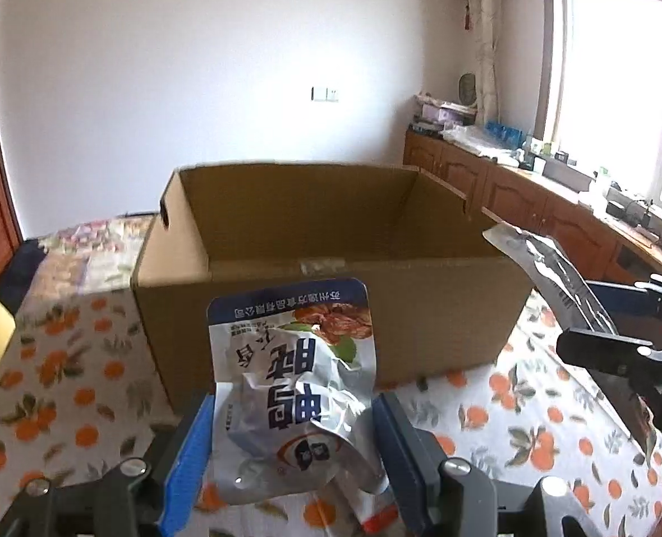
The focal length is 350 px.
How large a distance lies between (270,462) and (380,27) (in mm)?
2305

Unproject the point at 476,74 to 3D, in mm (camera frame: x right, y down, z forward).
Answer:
(922, -1229, 1770)

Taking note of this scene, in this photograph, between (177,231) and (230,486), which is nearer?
(230,486)

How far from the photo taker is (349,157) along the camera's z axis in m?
2.145

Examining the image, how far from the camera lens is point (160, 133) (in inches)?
64.24

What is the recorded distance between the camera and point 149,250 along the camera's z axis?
19.9 cm

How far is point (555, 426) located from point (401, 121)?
2.213m

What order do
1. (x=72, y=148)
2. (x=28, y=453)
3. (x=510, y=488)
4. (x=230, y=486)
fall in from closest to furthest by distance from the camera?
(x=510, y=488), (x=230, y=486), (x=28, y=453), (x=72, y=148)

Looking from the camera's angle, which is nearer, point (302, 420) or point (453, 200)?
point (302, 420)

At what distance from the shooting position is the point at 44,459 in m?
0.158

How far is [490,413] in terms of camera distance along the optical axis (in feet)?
0.845

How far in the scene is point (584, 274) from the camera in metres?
1.150

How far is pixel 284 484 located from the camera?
96 mm

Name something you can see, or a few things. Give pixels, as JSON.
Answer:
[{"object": "window", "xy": [636, 69]}]

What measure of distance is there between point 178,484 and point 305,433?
0.042 m

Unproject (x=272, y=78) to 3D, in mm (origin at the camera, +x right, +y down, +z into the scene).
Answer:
(-299, -1086, 1720)

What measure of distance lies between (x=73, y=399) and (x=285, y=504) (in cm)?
19.5

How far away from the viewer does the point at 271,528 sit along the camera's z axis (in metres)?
0.162
